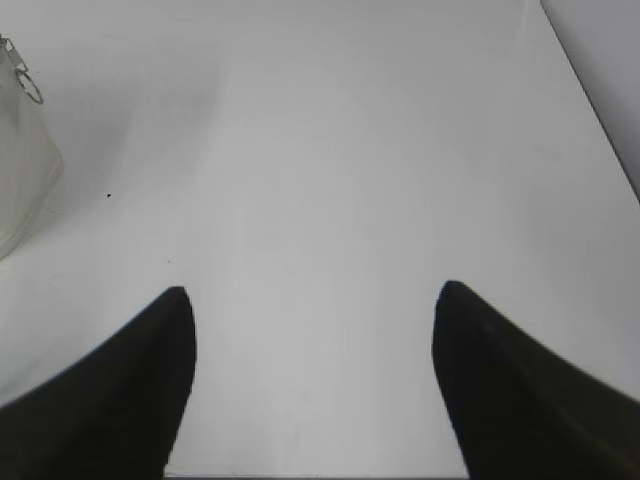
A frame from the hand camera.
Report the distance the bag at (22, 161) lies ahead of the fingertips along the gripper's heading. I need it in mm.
252 mm.
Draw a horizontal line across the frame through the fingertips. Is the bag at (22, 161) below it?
No.
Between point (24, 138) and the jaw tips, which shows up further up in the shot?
Point (24, 138).
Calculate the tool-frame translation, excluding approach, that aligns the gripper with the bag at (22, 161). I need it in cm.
Left 21.0 cm; down 3.6 cm.
